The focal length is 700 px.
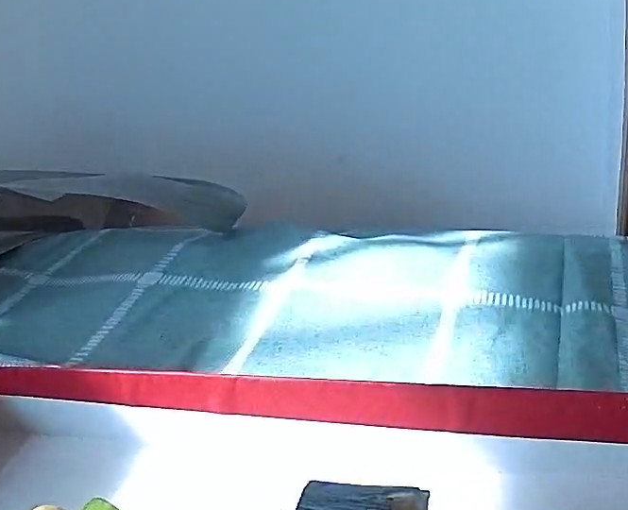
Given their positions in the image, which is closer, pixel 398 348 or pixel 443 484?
pixel 443 484

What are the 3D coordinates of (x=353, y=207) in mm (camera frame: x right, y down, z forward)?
(34, -41, 608)

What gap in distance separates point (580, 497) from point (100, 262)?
1.116 ft

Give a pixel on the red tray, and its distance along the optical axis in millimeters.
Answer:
[338,398], 254 millimeters

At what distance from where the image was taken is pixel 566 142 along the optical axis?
0.525 m

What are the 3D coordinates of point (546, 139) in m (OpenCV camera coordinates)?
(0.179, -0.095, 0.530)

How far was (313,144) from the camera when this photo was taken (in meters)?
0.594

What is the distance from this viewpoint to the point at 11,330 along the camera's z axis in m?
0.388

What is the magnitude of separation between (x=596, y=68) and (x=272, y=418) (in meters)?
0.385

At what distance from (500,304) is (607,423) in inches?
5.02

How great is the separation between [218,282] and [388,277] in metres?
0.098

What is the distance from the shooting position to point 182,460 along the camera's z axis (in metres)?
0.259

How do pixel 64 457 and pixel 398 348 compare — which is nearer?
pixel 64 457

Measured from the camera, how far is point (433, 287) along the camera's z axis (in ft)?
1.213

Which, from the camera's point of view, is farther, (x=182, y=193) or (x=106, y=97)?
(x=106, y=97)

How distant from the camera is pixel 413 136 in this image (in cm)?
56.4

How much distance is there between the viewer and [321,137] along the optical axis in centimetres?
58.8

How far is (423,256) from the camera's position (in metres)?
0.398
